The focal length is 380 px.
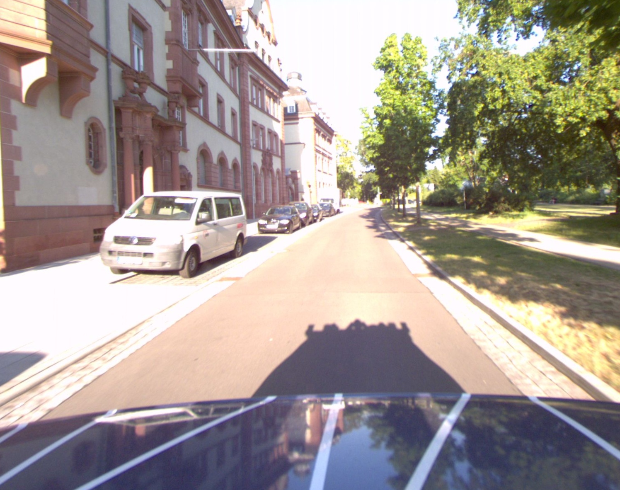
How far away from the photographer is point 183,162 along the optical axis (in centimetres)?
1987

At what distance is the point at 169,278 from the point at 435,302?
5.73m

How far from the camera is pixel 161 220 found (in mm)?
10177

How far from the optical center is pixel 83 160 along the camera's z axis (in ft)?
39.1

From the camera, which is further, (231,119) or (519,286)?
(231,119)

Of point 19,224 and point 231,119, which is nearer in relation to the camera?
point 19,224

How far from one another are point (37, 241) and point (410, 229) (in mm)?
23191

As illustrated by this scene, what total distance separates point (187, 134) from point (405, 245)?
13.0 metres

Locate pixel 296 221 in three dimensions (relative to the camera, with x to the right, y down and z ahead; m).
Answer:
(-0.62, -1.34, 20.38)

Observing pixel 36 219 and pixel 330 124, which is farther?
pixel 330 124

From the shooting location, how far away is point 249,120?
33.5 meters

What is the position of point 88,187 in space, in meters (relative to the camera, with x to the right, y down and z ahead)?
(-6.86, -1.84, 12.27)

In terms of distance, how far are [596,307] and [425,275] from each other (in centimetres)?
492

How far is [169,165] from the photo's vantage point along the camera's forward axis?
1746 centimetres

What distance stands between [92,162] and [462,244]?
15379 millimetres

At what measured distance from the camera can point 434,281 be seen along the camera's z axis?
10416 millimetres

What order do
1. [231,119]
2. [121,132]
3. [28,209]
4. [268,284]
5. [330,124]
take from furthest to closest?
[330,124]
[231,119]
[121,132]
[28,209]
[268,284]

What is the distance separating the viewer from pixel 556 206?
58912 millimetres

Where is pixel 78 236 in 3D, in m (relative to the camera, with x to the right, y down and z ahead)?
(-6.76, -0.29, 11.73)

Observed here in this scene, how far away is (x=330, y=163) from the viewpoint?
7142cm

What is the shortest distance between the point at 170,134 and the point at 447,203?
36.7 metres

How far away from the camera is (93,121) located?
12355 millimetres

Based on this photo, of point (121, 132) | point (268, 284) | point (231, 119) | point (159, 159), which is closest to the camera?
point (268, 284)
